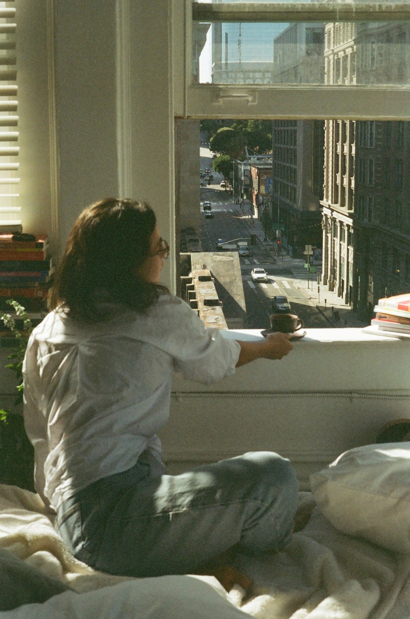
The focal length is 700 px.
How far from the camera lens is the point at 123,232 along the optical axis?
5.62ft

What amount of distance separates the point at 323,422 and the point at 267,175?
0.94 metres

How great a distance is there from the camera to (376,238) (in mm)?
2572

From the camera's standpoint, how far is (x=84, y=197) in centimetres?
245

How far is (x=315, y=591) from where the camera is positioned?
1.67 m

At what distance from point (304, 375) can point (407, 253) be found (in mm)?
579

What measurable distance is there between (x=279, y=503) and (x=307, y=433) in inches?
34.6

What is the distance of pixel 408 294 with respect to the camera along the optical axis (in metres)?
2.59

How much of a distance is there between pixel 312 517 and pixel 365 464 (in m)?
0.30

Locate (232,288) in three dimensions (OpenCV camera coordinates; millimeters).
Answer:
(106, -81, 2717)

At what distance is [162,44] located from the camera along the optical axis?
8.13 ft

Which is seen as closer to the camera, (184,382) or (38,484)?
(38,484)

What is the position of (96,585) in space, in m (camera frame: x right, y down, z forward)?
(-0.24, 0.62, 1.58)

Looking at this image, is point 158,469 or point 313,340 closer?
point 158,469

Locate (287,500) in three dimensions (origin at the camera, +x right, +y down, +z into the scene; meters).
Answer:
(0.21, 0.48, 1.75)

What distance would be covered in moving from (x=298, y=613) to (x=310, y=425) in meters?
1.05

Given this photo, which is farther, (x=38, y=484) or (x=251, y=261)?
(x=251, y=261)

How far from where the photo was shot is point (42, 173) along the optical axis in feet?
8.45

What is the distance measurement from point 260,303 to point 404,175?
2.32 ft

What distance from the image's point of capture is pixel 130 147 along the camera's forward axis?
254 cm

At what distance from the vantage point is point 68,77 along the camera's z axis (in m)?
2.39
